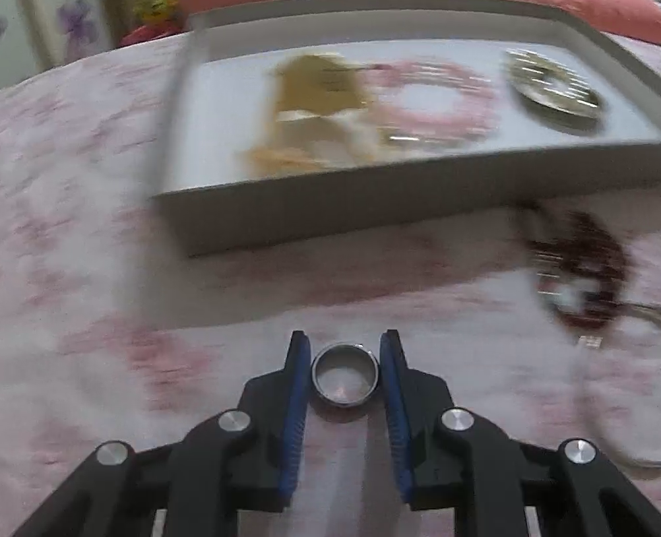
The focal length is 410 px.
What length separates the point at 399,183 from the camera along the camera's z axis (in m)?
0.138

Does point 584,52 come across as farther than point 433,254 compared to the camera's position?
Yes

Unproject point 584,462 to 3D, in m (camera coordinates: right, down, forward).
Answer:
(0.049, 0.039, 0.061)

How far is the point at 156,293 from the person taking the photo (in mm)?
144

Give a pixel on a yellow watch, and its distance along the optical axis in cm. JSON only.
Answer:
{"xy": [314, 94], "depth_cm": 18.4}

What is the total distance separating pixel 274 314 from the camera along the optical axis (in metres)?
0.139

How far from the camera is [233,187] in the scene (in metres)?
0.125

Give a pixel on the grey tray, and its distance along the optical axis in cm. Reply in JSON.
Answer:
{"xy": [413, 197], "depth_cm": 14.6}

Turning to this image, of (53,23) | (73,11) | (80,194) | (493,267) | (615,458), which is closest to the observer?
(615,458)

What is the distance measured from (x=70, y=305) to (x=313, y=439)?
11.0cm

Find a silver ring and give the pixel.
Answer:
(345, 382)

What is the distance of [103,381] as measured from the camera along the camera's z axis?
12.3 cm

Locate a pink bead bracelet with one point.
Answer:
(440, 99)

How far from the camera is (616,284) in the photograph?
0.136 meters

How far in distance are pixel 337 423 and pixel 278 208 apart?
73 millimetres

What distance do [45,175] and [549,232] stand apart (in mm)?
269

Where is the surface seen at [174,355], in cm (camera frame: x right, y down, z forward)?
(-5.3, 3.0, 13.0)

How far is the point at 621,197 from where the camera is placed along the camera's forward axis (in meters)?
0.168

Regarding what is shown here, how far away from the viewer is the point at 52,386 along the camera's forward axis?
0.395 ft

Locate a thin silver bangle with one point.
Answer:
[651,391]

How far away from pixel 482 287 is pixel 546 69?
0.647 feet

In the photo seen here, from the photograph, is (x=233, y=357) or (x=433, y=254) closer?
(x=233, y=357)

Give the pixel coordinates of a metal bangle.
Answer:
(556, 94)
